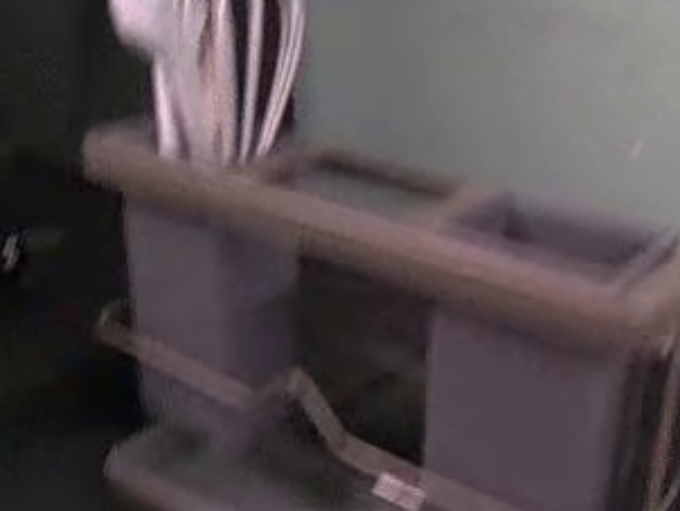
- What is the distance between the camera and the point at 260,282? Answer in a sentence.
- The point at 260,282 appears at a camera distance of 0.346 m.
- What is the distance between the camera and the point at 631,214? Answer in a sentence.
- The point at 631,214 appears at a camera distance of 0.821 m.
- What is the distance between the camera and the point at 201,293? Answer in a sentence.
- The point at 201,293 appears at a camera distance of 0.344 m.
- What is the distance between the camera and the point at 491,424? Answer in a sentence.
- The point at 491,424 appears at a camera distance of 0.273 m.
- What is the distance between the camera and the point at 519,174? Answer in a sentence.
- The point at 519,174 appears at a camera distance of 0.883 m.
